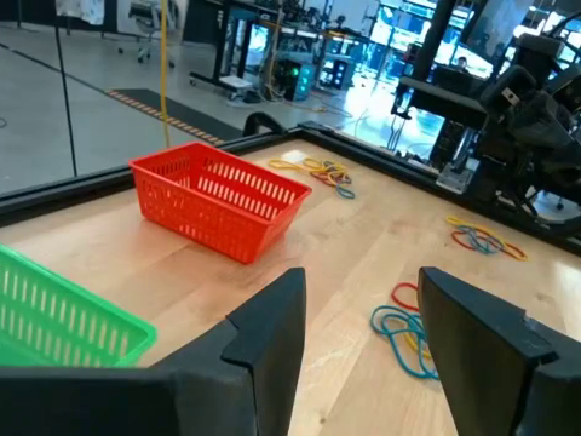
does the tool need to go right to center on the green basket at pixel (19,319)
No.
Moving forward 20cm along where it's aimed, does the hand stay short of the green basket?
No.
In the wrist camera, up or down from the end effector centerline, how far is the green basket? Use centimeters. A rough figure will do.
Should be 7cm down.
